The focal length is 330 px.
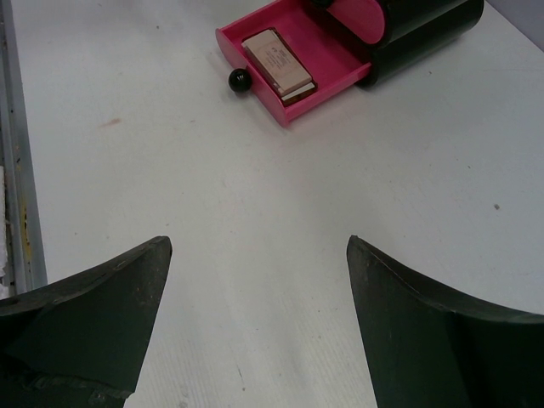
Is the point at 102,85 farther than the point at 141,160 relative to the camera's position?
Yes

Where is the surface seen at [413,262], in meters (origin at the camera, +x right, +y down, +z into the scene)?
(0.147, 0.055, 0.344)

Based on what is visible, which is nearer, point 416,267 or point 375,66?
point 416,267

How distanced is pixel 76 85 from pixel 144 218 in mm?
246

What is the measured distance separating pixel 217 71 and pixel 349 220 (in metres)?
0.282

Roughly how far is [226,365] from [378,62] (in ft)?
1.238

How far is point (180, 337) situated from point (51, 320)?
270 mm

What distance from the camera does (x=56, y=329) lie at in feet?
0.239

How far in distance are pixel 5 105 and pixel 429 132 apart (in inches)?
22.47

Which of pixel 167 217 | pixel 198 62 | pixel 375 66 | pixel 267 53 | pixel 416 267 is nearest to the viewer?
pixel 416 267

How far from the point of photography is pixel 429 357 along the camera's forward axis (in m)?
0.074

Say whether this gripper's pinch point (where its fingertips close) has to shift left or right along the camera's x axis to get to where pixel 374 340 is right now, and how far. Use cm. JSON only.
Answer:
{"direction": "right", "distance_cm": 4.1}

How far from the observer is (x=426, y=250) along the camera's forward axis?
349 millimetres

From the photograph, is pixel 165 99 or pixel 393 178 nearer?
pixel 393 178

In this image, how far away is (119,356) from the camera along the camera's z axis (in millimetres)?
102

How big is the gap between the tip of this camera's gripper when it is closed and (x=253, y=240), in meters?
0.211

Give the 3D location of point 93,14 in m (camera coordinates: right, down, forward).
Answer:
(-0.288, -0.312, 0.529)

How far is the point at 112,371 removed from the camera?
0.098m

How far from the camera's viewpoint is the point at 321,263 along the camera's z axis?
34.6 centimetres

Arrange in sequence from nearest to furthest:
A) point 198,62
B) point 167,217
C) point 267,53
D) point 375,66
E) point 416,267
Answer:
point 416,267 → point 167,217 → point 375,66 → point 267,53 → point 198,62

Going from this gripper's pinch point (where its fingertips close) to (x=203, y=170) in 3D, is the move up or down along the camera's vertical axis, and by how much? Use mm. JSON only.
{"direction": "up", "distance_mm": 63}

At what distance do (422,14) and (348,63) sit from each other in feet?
0.340

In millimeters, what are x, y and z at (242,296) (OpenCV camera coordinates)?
(-30, 87, 334)

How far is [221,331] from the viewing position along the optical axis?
1.050 feet

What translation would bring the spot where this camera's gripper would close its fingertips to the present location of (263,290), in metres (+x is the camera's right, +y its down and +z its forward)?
(-0.002, 0.065, 0.187)

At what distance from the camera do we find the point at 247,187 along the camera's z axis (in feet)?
1.271

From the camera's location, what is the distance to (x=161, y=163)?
40.4 centimetres
